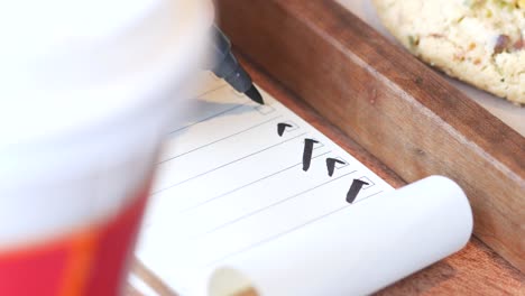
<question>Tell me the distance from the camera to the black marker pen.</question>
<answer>51.1 cm</answer>
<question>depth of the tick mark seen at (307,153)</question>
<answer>50.8 cm</answer>
